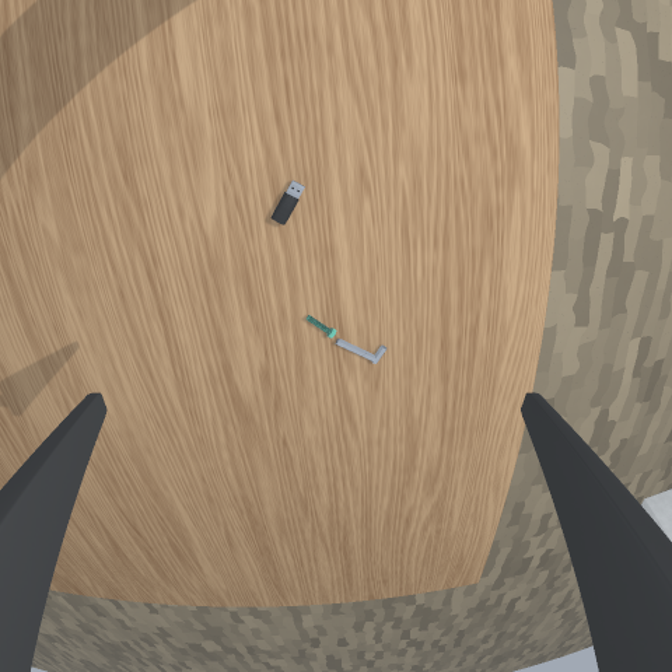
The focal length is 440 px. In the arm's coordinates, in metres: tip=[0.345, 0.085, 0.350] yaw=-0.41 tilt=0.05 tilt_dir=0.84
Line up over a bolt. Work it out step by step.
Bolt: at (322, 326)
Spot straight below the gripper: (307, 178)
Error right in the image ≈ 0.014 m
Error up in the image ≈ -0.140 m
Image right, in the arm's axes = (cos(yaw), sin(yaw)) = (cos(-0.41), sin(-0.41)) = (0.917, -0.399)
Image up, in the arm's axes = (-sin(yaw), cos(yaw)) = (0.399, 0.917)
Move = error right × image right + error up × image up = 0.014 × (0.917, -0.399) + (-0.140) × (0.399, 0.917) = (-0.043, -0.134) m
Target = tip + move = (0.345, 0.085) + (-0.043, -0.134) = (0.302, -0.049) m
Distance to move = √((-0.043)² + (-0.134)²) = 0.141 m
Lined up before the move (within 0.02 m)? 0.141 ≥ 0.02, so no
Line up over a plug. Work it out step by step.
Plug: at (287, 203)
Spot straight below the gripper: (307, 178)
Error right in the image ≈ -0.018 m
Error up in the image ≈ -0.020 m
Image right, in the arm's axes = (cos(yaw), sin(yaw)) = (cos(-0.41), sin(-0.41)) = (0.917, -0.399)
Image up, in the arm's axes = (-sin(yaw), cos(yaw)) = (0.399, 0.917)
Move = error right × image right + error up × image up = -0.018 × (0.917, -0.399) + (-0.020) × (0.399, 0.917) = (-0.024, -0.011) m
Target = tip + move = (0.345, 0.085) + (-0.024, -0.011) = (0.321, 0.074) m
Distance to move = √((-0.024)² + (-0.011)²) = 0.026 m
Lined up before the move (within 0.02 m)? 0.026 ≥ 0.02, so no
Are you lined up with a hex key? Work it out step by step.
Hex key: at (361, 352)
Spot straight below the gripper: (307, 178)
Error right in the image ≈ 0.054 m
Error up in the image ≈ -0.169 m
Image right, in the arm's axes = (cos(yaw), sin(yaw)) = (cos(-0.41), sin(-0.41)) = (0.917, -0.399)
Image up, in the arm's axes = (-sin(yaw), cos(yaw)) = (0.399, 0.917)
Move = error right × image right + error up × image up = 0.054 × (0.917, -0.399) + (-0.169) × (0.399, 0.917) = (-0.018, -0.177) m
Target = tip + move = (0.345, 0.085) + (-0.018, -0.177) = (0.327, -0.092) m
Distance to move = √((-0.018)² + (-0.177)²) = 0.178 m
Lined up (within 0.02 m)? 0.178 ≥ 0.02, so no
